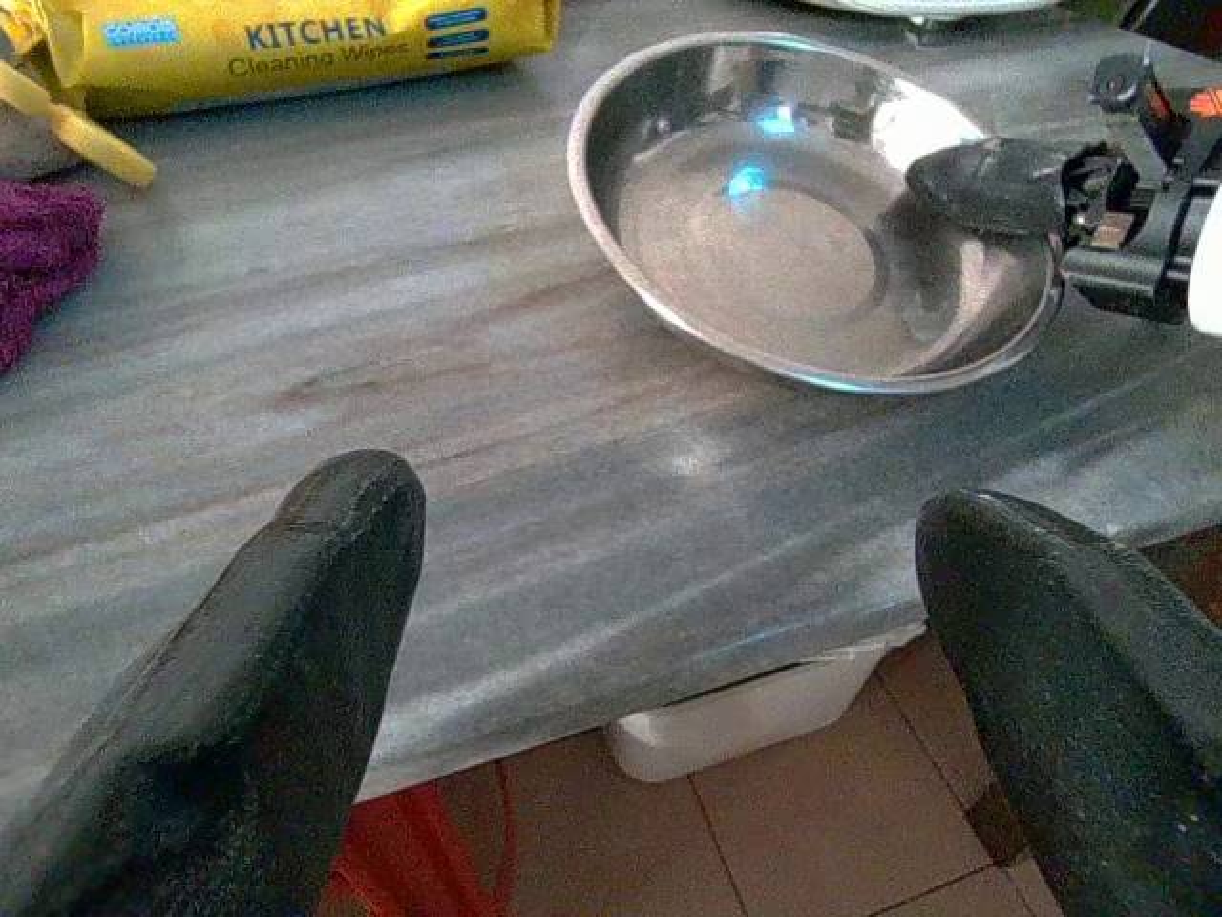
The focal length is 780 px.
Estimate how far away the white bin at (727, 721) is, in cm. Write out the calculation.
Actual size ≈ 27.4 cm
Edges: (615, 758), (869, 675)
Size in the image = sqrt((869 - 615)^2 + (758 - 675)^2) = 267 px
Distance = focal length * actual size / size in the image = 780 * 27.4 / 267 = 80.0 cm
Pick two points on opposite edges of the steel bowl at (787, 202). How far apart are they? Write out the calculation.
Actual size ≈ 15.2 cm
Edges: (573, 122), (1057, 304)
Size in the image = sqrt((1057 - 573)^2 + (304 - 122)^2) = 517 px
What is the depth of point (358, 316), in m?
0.25
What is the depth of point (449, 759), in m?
0.15
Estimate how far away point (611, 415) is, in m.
0.21
